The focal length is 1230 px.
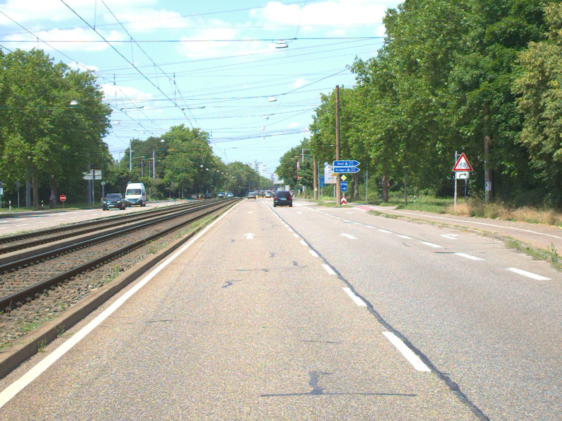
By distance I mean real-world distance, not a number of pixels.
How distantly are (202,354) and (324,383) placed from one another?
2.14 metres

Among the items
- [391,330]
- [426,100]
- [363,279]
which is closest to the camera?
[391,330]

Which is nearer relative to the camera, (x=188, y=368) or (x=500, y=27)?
(x=188, y=368)

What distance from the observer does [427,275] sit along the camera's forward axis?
76.7 ft

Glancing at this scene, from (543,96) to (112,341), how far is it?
35299 mm

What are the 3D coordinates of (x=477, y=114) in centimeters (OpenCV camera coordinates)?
(970, -470, 6078)

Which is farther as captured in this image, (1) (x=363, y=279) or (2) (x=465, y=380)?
(1) (x=363, y=279)

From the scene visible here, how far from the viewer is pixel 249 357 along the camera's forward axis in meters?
11.8

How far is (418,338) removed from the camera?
13.5 meters

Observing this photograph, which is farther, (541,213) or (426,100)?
(426,100)

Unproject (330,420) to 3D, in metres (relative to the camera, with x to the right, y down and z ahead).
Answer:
(0.34, 1.45, 8.54)

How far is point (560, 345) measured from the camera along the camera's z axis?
1301 cm

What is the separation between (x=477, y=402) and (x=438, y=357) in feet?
8.03

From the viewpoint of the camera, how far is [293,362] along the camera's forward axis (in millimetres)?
11550

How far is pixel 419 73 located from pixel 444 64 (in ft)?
45.2

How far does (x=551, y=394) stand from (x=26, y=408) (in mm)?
4078

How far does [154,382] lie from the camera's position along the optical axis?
1031 cm

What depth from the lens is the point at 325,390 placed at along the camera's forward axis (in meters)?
9.93

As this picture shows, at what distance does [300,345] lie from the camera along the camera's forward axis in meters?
12.8

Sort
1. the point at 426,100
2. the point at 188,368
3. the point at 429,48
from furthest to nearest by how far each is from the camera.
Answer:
the point at 426,100, the point at 429,48, the point at 188,368

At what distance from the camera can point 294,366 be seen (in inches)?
441

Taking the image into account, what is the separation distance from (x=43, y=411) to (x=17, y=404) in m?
0.28

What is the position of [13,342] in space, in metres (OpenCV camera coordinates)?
(-2.73, 1.34, 12.48)
